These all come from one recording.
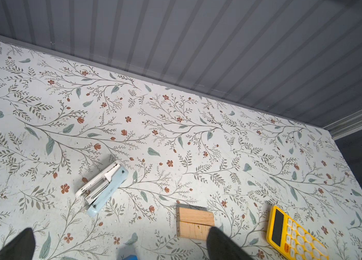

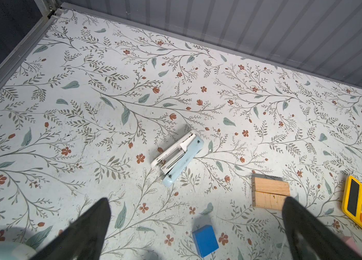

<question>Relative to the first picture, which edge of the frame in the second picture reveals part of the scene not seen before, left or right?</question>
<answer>left</answer>
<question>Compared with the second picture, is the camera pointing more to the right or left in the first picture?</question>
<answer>right</answer>
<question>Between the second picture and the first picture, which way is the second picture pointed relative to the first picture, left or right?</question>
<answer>left</answer>
